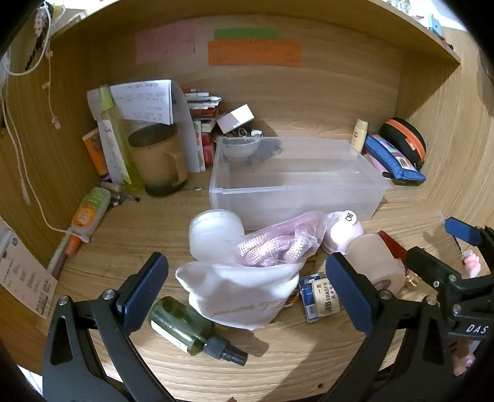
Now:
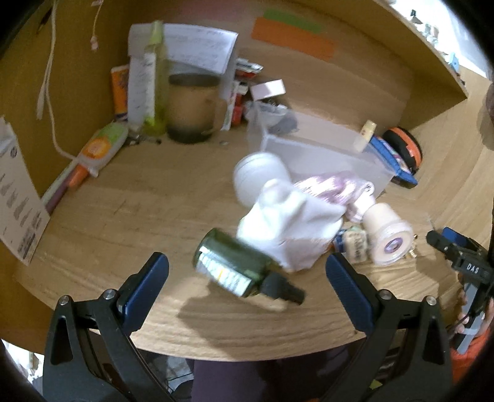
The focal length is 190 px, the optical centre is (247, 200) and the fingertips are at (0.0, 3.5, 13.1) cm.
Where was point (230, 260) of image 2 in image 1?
[171, 328]
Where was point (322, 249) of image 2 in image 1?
[274, 310]
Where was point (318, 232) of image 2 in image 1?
[263, 297]
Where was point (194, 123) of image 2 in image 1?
[160, 178]
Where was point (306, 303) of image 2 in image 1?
[263, 359]
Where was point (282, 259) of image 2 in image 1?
[228, 323]
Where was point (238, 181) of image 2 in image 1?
[190, 244]
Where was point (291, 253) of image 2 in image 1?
[233, 320]
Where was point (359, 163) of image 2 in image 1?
[337, 189]
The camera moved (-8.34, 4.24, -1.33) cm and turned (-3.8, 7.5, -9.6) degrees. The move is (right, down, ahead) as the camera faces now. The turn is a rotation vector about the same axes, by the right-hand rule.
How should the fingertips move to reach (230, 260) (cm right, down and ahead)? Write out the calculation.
Same point in image 1: (171, 328)
Lens distortion: too large to triangulate
Depth: about 13.2 cm
Right of the camera: about -1.2 cm
Down from the camera: about 4.4 cm
Offset = (right, down, depth) - fingertips = (-1.2, 4.4, 13.2) - (0.0, 3.5, 13.1) = (-1.2, 0.9, 0.1) cm
Is that point where the fingertips would close? yes
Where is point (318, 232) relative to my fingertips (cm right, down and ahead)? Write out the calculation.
Same point in image 1: (263, 297)
Lens distortion: small
Corrected for the turn = (263, 297) rotated by (3.8, -7.5, 9.6) degrees = (223, 281)
Disparity in x = 223 - 318 = -95 px
Pixels from centre = 223 - 247 = -24 px
Depth = (focal length * move right - pixels from centre * move ahead) / disparity = (190 * (-8.34) - (-24) * (-1.33)) / (-95) = (-1584.6 - 31.92) / (-95) = -1616.52 / (-95) = 17.0 cm
Right of the camera: about 6.8 cm
Down from the camera: about 3.1 cm
Offset = (right, down, depth) - fingertips = (6.8, 3.1, 17.0) - (0.0, 3.5, 13.1) = (6.8, -0.4, 3.9) cm
Is that point where the fingertips would close? no
